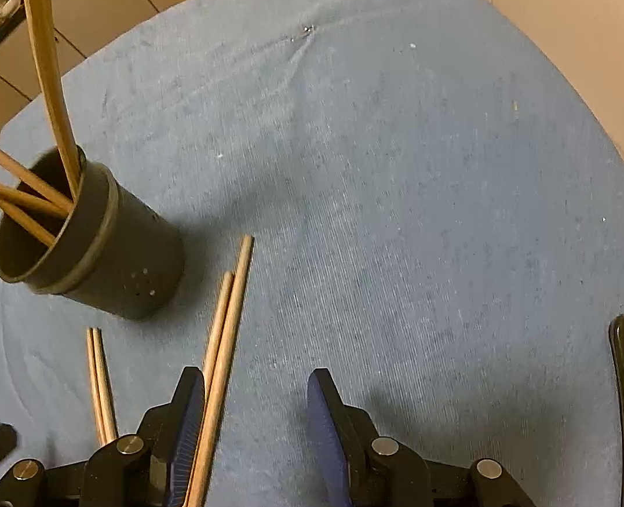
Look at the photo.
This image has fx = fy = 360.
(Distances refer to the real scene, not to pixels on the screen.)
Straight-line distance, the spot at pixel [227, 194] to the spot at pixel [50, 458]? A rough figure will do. 25 centimetres
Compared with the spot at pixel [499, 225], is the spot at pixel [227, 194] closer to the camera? No
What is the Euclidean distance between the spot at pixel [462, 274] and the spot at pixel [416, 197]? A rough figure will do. 5 centimetres
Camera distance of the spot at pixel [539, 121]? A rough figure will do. 20 centimetres
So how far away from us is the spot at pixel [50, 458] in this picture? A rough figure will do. 19 centimetres
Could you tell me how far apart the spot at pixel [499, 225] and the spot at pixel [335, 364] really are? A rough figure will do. 12 centimetres
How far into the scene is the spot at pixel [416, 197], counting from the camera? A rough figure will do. 20 centimetres
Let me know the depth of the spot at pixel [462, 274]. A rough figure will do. 18 centimetres
